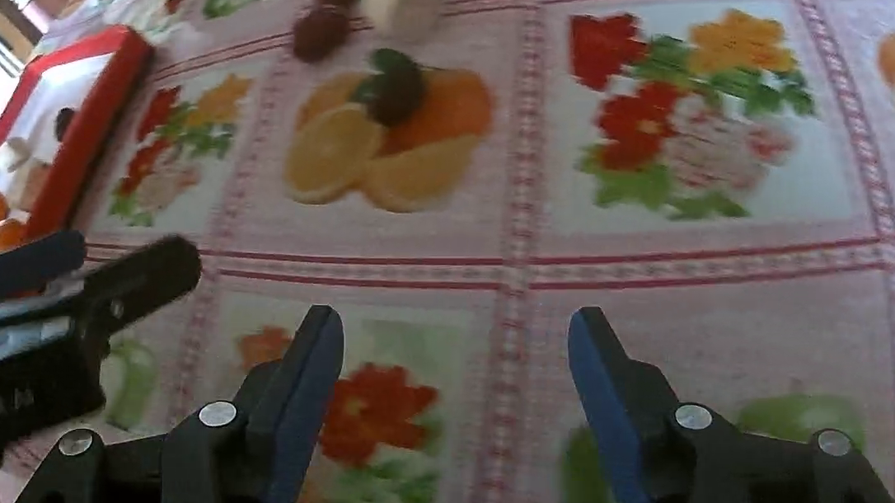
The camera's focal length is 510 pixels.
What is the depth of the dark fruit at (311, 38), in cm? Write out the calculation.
Actual span ≈ 3.0 cm
Edges: (293, 53), (344, 12)
Apparent span = √((344 - 293)² + (53 - 12)²) = 65 px
Distance from the camera = focal length · actual span / apparent span = 510 · 3.0 / 65 = 23.5 cm
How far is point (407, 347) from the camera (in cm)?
14.9
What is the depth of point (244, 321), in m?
0.170
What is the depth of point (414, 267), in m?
0.162
